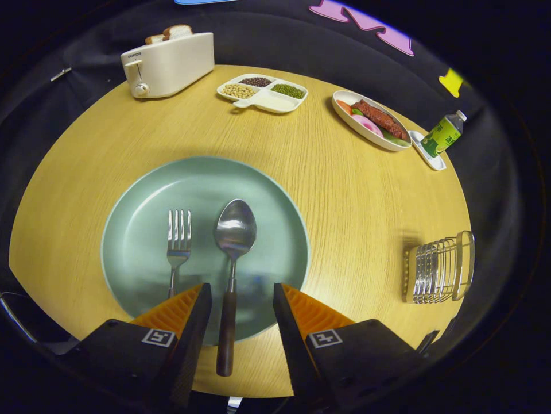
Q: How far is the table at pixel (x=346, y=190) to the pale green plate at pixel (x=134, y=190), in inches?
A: I'd say 10.1 in.
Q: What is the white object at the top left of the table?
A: It is a toaster with bread in it.
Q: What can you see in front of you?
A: I see a round wooden table with a green plate holding a fork and spoon, along with a toaster, a divided dish, an oval plate of food, a green-labelled bottle and a metal wire rack.
